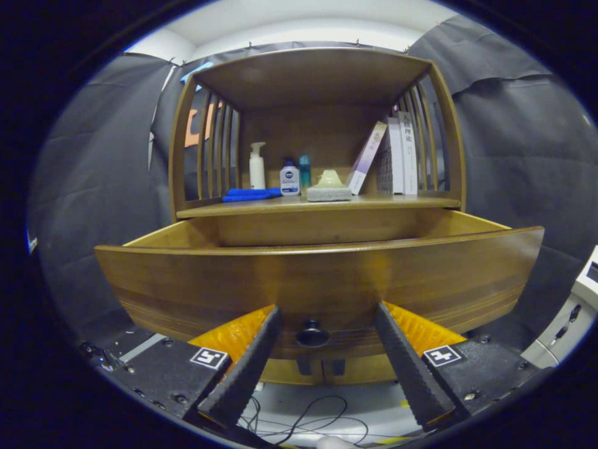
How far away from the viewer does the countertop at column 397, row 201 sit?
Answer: 31.1 cm
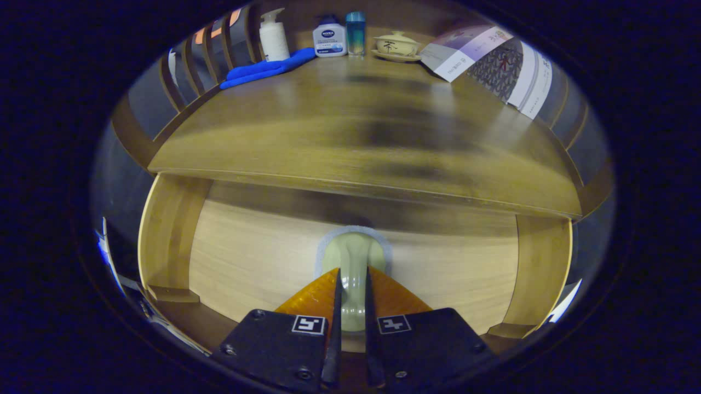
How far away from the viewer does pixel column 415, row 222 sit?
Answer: 17.0 cm
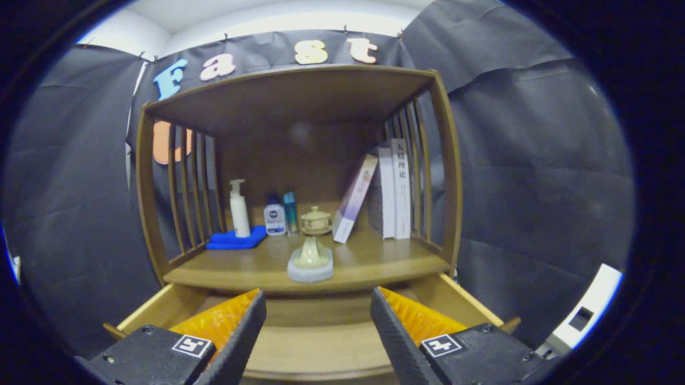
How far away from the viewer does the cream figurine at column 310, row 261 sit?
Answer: 30.7 cm
